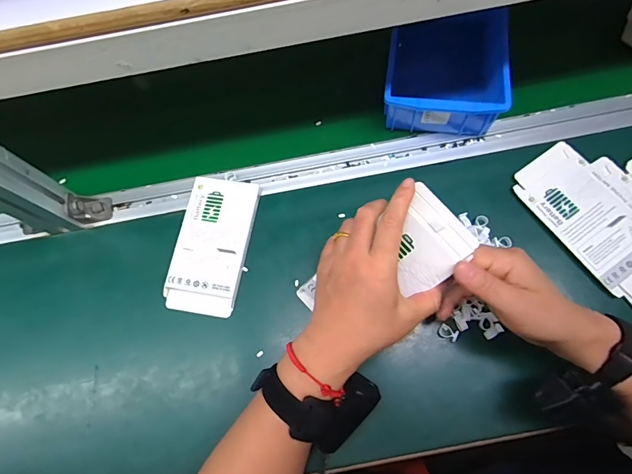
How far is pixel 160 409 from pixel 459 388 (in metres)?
0.303

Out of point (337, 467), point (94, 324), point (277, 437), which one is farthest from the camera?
point (94, 324)

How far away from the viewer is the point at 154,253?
1.483 feet

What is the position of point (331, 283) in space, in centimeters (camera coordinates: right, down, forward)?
(1.3, 3.8, 32.1)

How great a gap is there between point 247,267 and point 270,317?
0.062m

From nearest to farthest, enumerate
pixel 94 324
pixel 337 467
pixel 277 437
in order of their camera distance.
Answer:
pixel 277 437, pixel 337 467, pixel 94 324

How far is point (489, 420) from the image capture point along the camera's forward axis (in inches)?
14.87

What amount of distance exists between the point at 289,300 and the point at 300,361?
11.9cm

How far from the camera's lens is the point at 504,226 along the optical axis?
0.429 meters

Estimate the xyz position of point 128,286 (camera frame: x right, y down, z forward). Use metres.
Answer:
(-0.211, 0.056, 0.441)

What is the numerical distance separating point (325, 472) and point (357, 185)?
30.3cm

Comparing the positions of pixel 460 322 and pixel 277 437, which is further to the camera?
pixel 460 322

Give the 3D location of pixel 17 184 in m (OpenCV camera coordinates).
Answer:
(-0.288, -0.051, 0.379)

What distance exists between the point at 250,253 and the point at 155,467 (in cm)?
22.9

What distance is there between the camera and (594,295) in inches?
15.91

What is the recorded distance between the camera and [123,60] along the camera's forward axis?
30.1 cm

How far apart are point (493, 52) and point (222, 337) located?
45.4cm

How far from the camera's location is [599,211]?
1.367ft

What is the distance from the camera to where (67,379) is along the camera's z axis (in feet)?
1.358

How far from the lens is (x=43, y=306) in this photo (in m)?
0.444

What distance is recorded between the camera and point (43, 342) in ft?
1.408

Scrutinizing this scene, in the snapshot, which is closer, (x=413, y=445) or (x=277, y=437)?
(x=277, y=437)

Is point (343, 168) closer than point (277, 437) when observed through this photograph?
No
